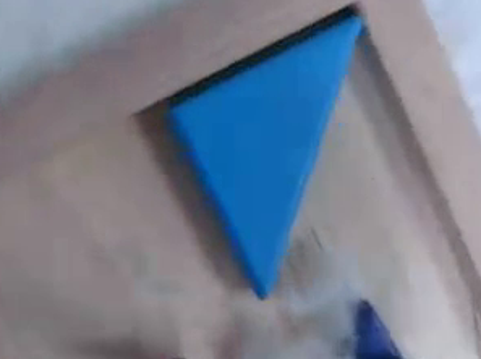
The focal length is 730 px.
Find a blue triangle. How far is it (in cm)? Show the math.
Pixel: (250, 128)
Opposite edges: (170, 109), (314, 158)
Span in the image = sqrt((314 - 170)^2 + (158 - 109)^2) = 152 px
Actual span: about 2.4 cm
Distance = focal length * actual span / span in the image = 730 * 2.4 / 152 = 11.5 cm
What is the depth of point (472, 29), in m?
0.125
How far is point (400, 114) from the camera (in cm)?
11.8
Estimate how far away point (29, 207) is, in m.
0.120
